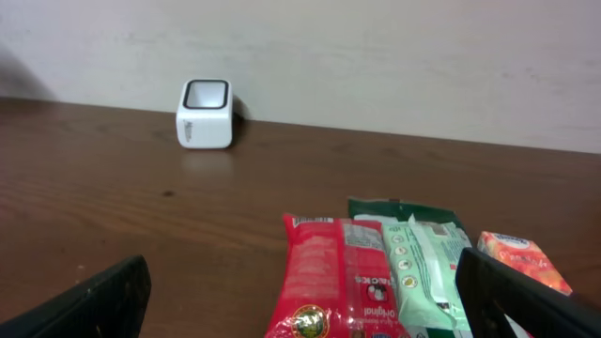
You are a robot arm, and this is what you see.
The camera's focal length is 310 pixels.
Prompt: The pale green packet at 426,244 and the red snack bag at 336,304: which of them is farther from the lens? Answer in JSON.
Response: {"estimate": "pale green packet"}

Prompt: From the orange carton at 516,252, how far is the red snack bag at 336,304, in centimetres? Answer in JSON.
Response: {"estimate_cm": 19.2}

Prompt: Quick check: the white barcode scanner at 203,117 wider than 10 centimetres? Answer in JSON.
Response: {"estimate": false}

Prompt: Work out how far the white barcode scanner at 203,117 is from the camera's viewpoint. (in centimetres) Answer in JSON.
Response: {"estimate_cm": 48.1}

